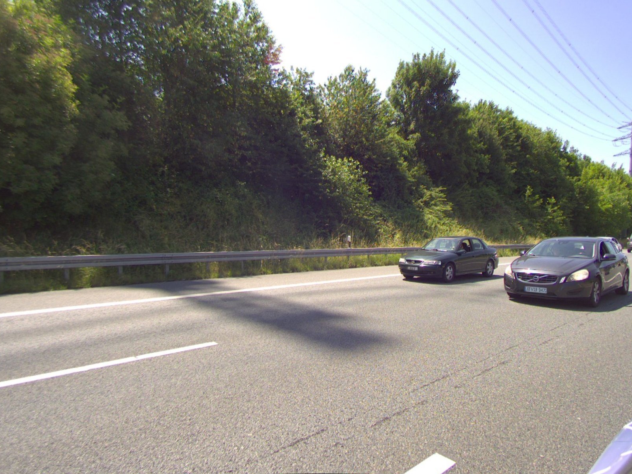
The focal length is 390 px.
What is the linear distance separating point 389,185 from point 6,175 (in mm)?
22569

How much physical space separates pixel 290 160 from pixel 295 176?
1456 millimetres

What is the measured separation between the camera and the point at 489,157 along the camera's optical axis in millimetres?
41594

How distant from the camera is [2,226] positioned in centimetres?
1328

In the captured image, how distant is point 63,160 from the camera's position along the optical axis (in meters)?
14.3

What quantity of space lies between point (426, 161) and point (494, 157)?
1149cm

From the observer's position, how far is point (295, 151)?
74.5 feet

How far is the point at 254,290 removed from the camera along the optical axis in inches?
394

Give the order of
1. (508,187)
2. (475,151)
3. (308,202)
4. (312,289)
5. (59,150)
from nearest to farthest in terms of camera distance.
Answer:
(312,289), (59,150), (308,202), (475,151), (508,187)

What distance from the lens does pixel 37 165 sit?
12.8 m

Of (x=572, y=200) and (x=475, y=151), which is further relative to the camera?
(x=572, y=200)

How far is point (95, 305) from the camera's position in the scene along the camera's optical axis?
25.7 ft

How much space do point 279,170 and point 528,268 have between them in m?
17.1

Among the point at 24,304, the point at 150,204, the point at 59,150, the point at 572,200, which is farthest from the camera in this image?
the point at 572,200

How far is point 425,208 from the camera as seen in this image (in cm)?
3080

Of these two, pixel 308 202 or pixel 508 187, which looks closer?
pixel 308 202

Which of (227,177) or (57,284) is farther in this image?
(227,177)

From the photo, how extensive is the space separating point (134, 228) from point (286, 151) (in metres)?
9.21

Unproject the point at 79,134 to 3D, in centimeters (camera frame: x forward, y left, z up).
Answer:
(1482, 885, 368)

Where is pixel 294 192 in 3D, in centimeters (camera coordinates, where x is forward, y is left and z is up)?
(2415, 134, 261)

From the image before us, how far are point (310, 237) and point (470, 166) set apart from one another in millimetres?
27725

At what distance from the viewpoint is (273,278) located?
1240 cm

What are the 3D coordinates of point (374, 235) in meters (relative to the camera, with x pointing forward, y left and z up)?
(23.20, -3.47, 0.08)
